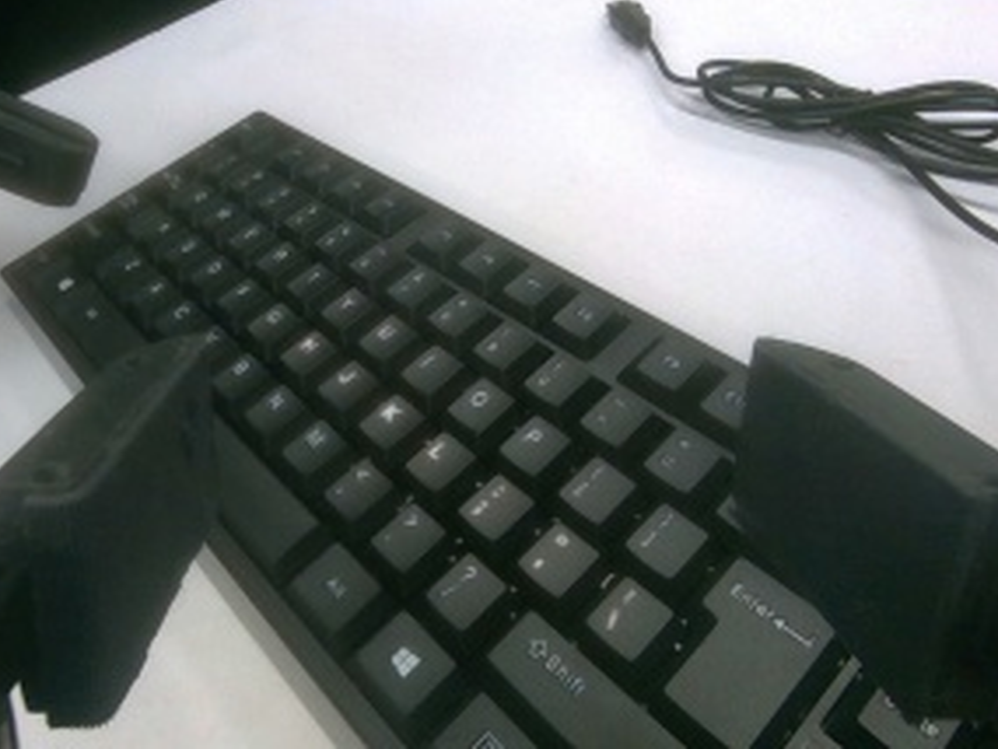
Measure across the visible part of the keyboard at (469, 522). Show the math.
Actual size ≈ 12.5 cm
Edge pixels: (299, 656), (699, 343)
Apparent size = √((699 - 299)² + (656 - 343)²) = 508 px
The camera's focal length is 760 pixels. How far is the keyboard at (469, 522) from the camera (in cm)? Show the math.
Depth = focal length · actual size / apparent size = 760 · 12.5 / 508 = 18.7 cm
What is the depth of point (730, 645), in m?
0.15
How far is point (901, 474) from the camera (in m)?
0.07
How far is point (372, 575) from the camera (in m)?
0.18
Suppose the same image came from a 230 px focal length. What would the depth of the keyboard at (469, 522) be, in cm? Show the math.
Depth = focal length · actual size / apparent size = 230 · 12.5 / 508 = 5.7 cm
